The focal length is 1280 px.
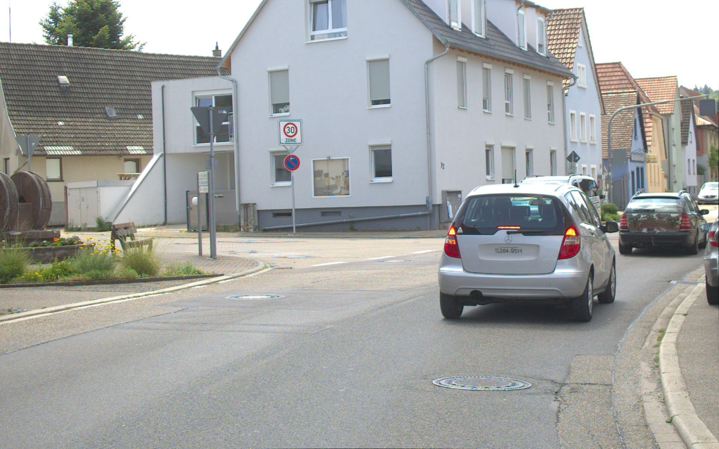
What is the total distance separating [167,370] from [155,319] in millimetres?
4593

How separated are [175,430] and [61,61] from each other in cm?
6173

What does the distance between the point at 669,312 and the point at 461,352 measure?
4744mm

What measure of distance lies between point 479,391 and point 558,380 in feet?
3.14

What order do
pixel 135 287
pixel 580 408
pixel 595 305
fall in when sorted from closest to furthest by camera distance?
pixel 580 408 → pixel 595 305 → pixel 135 287

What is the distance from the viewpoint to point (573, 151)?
57971 mm

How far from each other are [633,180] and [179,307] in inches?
2314

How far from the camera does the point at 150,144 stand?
66285mm

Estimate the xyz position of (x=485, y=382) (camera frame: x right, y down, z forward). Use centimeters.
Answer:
(104, 130, 1036)

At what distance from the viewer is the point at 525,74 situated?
52.0m

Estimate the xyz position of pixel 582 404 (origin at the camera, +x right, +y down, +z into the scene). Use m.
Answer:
(1.65, 1.34, 9.40)

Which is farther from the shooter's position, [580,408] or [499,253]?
[499,253]

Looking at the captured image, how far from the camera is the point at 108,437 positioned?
26.3ft

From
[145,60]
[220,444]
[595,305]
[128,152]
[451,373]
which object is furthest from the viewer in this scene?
[145,60]

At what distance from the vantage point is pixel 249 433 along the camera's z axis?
26.7 feet

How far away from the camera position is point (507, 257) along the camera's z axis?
14317mm

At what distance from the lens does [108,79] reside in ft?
225

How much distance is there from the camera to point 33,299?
17.8m

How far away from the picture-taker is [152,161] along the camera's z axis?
6734 centimetres

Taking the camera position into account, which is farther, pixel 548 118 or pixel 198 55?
pixel 198 55

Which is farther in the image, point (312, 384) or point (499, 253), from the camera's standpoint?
point (499, 253)

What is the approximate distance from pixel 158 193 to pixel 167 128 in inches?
121

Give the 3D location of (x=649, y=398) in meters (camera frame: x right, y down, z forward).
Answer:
(2.24, 1.36, 9.79)
